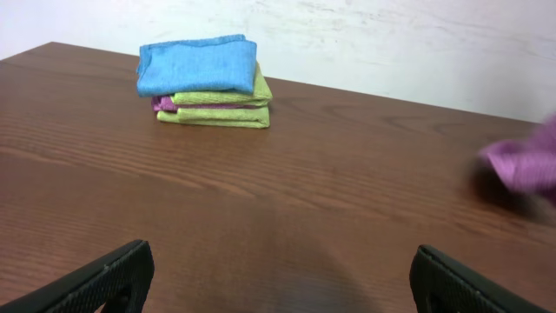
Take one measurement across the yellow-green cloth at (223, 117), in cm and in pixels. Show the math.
Physical span ≈ 16.2 cm
Edges: (159, 120), (268, 116)
Apparent span = √((268 − 159)² + (120 − 116)²) = 109 px
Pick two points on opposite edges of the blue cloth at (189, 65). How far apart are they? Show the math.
Physical span ≈ 17.1 cm
Edges: (138, 67), (255, 63)
Apparent span = √((255 − 138)² + (67 − 63)²) = 117 px
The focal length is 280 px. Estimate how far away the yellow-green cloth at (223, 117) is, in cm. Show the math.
Distance = focal length × physical span / apparent span = 280 × 16.2 / 109 = 41.6 cm
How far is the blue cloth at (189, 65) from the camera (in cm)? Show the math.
Distance = focal length × physical span / apparent span = 280 × 17.1 / 117 = 40.9 cm
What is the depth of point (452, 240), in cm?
31.5
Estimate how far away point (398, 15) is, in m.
0.547
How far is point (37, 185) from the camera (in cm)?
30.3
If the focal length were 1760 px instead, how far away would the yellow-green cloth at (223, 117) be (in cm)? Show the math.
Distance = focal length × physical span / apparent span = 1760 × 16.2 / 109 = 261.6 cm
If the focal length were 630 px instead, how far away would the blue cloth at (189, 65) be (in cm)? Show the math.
Distance = focal length × physical span / apparent span = 630 × 17.1 / 117 = 92.1 cm
